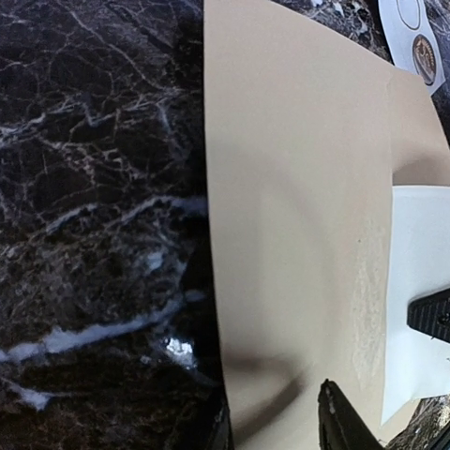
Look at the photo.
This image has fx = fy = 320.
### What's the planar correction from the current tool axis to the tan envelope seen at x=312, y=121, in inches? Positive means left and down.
-0.5, -3.0

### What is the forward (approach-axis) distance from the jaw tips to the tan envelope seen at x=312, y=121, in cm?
5.1

